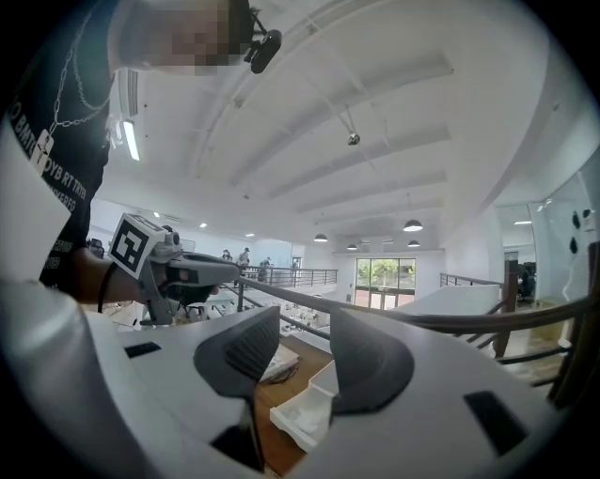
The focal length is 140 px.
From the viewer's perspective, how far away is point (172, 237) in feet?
0.56

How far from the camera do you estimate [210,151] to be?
263.5 centimetres

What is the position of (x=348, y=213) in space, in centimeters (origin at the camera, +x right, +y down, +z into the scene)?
(220.8, -118.0, 620.2)

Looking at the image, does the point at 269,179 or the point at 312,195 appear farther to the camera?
the point at 312,195

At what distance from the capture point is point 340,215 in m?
6.41

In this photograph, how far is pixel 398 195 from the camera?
4173mm

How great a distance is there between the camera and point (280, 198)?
18.510ft

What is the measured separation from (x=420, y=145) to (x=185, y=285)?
391.7 centimetres

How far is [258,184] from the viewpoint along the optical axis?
190.54 inches

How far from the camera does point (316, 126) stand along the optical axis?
2.14m

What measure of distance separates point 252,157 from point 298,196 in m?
2.46

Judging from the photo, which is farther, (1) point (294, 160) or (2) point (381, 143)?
(1) point (294, 160)

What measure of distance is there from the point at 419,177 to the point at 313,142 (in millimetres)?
3275

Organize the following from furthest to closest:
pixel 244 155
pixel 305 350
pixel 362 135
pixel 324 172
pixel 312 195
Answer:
pixel 312 195
pixel 324 172
pixel 244 155
pixel 362 135
pixel 305 350

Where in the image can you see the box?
(300, 417)

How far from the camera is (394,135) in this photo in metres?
2.23

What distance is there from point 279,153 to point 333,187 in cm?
236.2

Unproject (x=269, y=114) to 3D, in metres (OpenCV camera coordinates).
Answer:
(-0.577, -2.336, 2.092)
